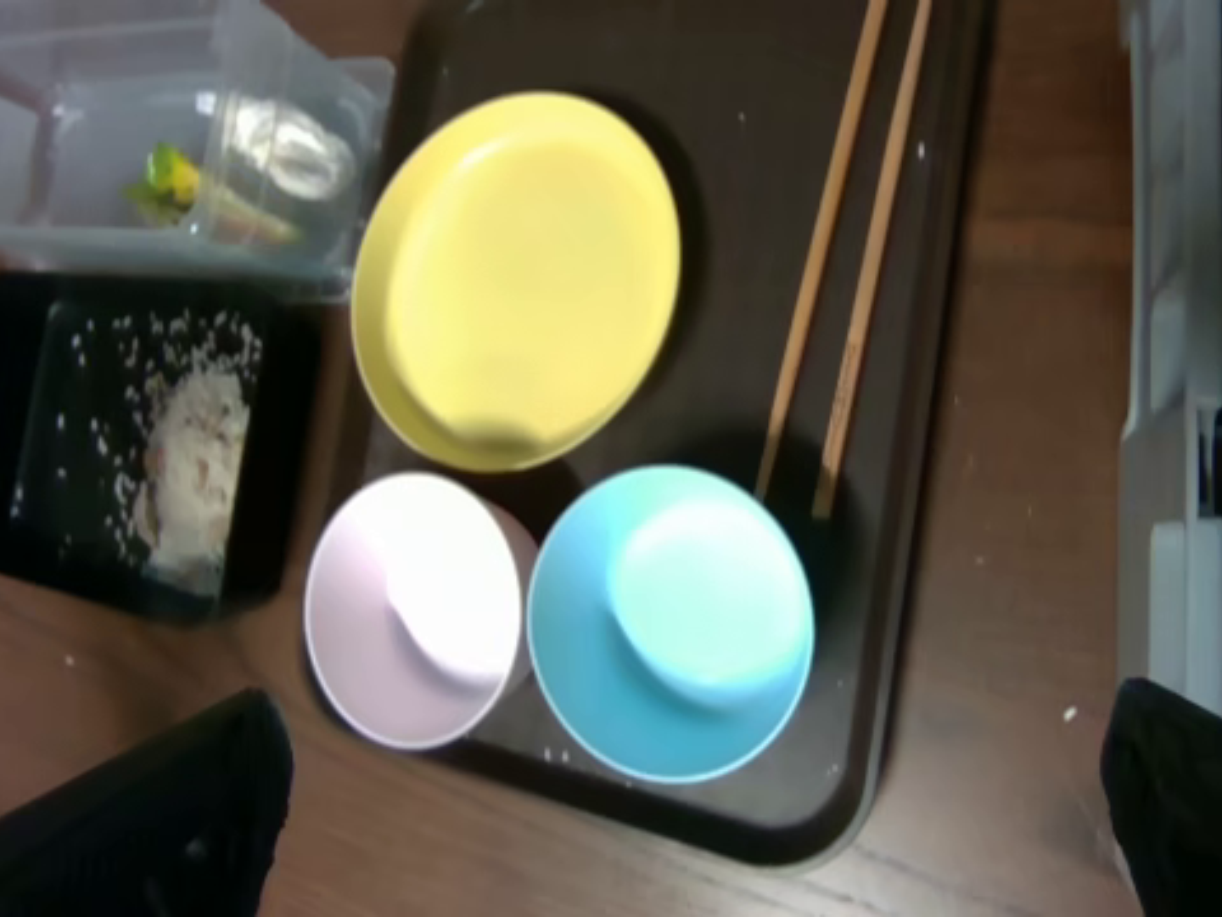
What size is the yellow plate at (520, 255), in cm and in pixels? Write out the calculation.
Actual size: about 18.2 cm
Edge pixels: (515, 95), (515, 467)
Size in the image = 467 - 95 = 372 px
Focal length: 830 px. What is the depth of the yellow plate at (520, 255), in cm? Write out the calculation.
Depth = focal length * actual size / size in the image = 830 * 18.2 / 372 = 40.6 cm
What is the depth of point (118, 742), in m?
0.490
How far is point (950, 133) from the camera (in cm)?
33.5
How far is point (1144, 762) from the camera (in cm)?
8.8
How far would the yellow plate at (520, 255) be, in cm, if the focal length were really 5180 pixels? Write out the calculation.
Depth = focal length * actual size / size in the image = 5180 * 18.2 / 372 = 253.4 cm
